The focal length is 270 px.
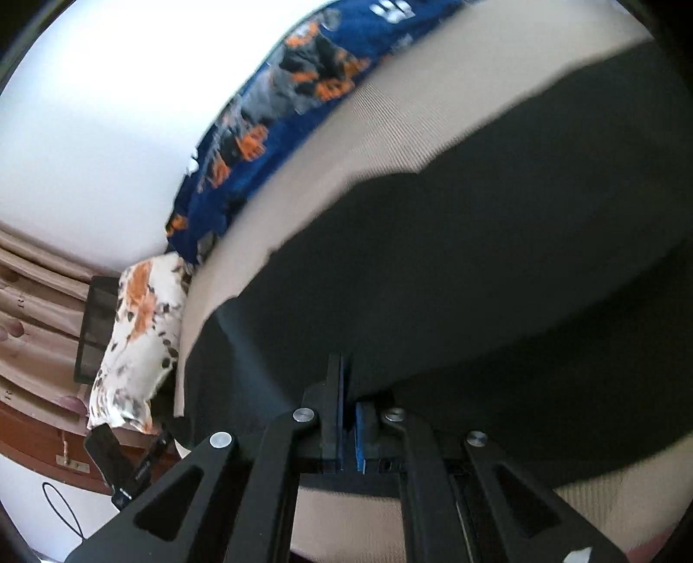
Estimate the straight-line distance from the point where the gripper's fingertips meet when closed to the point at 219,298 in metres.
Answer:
0.409

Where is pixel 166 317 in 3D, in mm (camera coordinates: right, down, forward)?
(-511, 73, 637)

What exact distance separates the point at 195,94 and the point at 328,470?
692 millimetres

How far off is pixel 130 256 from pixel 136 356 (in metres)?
0.519

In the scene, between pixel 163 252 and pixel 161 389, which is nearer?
pixel 161 389

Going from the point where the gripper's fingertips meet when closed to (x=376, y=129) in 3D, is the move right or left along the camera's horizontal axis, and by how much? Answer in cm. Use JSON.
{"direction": "right", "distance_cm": 3.7}

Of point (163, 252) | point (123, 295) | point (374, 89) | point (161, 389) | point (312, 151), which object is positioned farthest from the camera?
point (163, 252)

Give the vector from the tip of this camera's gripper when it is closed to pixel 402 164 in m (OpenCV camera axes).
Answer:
(0.053, -0.154, 0.093)

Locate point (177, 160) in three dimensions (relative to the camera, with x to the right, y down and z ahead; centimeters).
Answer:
(-44.8, -35.3, 54.6)

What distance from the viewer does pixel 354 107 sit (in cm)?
33.4

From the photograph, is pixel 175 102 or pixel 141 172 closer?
pixel 175 102

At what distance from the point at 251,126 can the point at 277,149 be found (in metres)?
0.068

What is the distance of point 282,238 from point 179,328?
523 millimetres

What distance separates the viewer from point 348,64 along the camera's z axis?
301mm

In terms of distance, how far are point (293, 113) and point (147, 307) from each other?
2.280ft

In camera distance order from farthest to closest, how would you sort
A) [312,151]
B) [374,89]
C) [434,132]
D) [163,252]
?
1. [163,252]
2. [312,151]
3. [374,89]
4. [434,132]

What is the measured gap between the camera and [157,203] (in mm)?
645

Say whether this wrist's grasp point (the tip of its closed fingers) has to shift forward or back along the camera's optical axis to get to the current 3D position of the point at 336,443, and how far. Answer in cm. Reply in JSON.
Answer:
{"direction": "back", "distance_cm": 5.9}

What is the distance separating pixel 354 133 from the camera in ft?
0.988

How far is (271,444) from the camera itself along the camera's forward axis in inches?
2.57

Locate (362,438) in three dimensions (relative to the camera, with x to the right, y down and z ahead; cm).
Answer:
(0.6, 4.5, 7.2)

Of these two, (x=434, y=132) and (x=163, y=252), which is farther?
(x=163, y=252)

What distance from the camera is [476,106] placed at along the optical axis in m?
0.175

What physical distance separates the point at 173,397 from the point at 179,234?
44.3 centimetres

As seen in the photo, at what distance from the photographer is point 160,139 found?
1.559 feet

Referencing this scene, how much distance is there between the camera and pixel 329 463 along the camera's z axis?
6.6 cm

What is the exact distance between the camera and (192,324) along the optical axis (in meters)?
0.568
